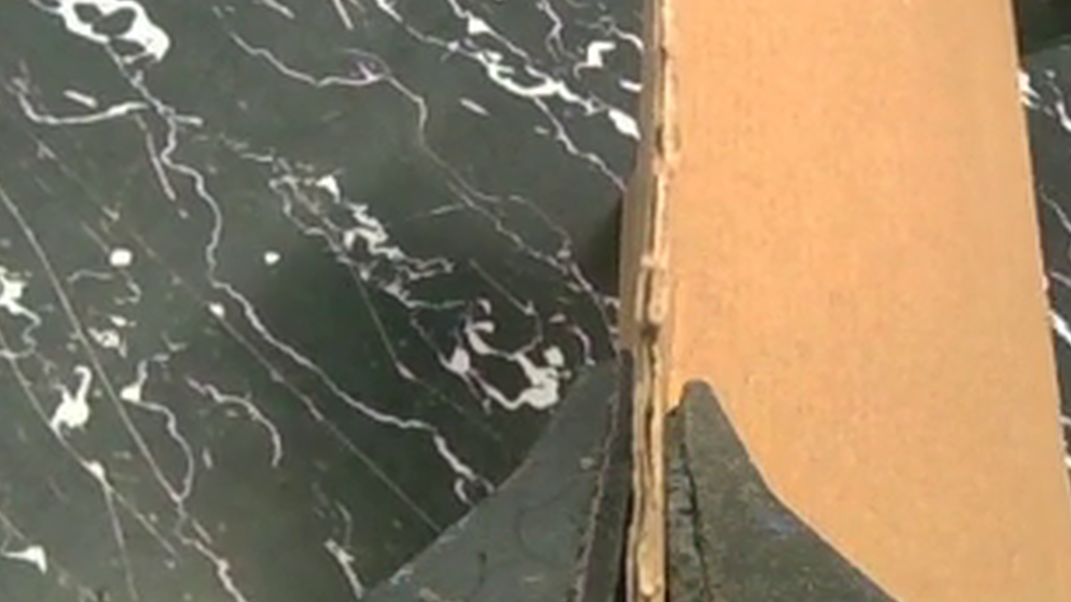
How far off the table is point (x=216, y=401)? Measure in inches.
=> Around 0.0in.
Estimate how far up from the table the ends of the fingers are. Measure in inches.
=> Around 11.8in.
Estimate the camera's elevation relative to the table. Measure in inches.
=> Around 17.0in.
